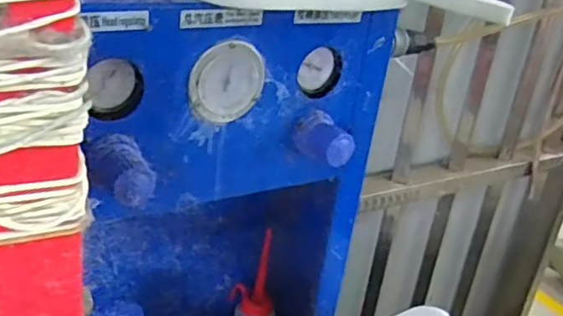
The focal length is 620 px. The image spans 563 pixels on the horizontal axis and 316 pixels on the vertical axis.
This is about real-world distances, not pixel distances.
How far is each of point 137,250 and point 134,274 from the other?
0.03 meters

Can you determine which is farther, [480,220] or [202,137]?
[480,220]

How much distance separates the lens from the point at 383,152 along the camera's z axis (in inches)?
31.10

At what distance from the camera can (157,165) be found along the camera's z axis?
1.394 feet

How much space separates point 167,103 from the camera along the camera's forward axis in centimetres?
40.7

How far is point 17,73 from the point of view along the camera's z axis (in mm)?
154

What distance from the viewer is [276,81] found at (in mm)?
451

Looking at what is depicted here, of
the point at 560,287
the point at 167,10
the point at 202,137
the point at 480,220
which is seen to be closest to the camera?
the point at 167,10

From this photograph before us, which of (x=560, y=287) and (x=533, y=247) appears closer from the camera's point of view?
(x=533, y=247)

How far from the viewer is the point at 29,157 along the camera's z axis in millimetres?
169

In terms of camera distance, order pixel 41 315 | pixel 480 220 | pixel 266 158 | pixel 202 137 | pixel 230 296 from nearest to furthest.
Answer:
pixel 41 315 → pixel 202 137 → pixel 266 158 → pixel 230 296 → pixel 480 220

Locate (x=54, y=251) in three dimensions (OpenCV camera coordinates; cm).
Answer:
(-6.8, 2.8, 18.4)

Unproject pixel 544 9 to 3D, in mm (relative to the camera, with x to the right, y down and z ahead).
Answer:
(339, -192, 821)

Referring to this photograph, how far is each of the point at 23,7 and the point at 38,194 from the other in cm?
5.2

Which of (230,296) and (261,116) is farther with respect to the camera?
(230,296)

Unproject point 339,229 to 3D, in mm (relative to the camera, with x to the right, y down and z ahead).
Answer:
(52, 64, 565)

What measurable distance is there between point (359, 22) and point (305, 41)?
0.05 meters

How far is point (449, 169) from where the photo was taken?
2.747 ft

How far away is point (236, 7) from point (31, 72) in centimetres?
26.4

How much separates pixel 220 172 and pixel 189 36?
0.11 m

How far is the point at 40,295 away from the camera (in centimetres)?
18.7

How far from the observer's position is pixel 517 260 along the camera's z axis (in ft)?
3.52

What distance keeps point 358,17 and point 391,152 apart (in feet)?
1.12
